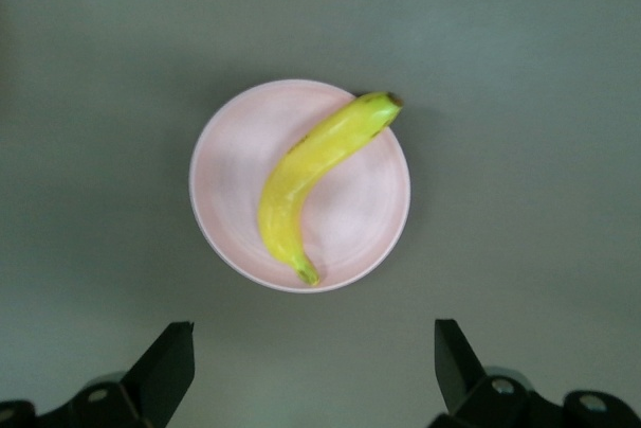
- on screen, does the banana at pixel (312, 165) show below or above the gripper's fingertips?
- Above
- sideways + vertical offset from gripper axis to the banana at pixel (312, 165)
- 1.1 cm to the left and 4.9 cm up
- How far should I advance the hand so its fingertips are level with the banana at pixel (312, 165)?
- Roughly 17.7 cm
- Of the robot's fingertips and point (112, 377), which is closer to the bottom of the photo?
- Point (112, 377)
